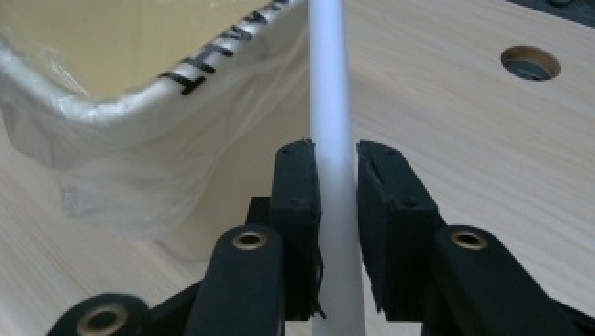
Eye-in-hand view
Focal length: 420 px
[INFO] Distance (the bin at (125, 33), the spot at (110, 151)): 17.0 centimetres
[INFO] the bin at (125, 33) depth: 28.9 centimetres
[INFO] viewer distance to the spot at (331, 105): 12.6 centimetres
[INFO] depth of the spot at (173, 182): 18.6 centimetres
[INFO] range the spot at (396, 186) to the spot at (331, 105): 4.9 centimetres
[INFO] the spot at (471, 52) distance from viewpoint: 37.3 centimetres
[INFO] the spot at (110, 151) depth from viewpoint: 15.5 centimetres
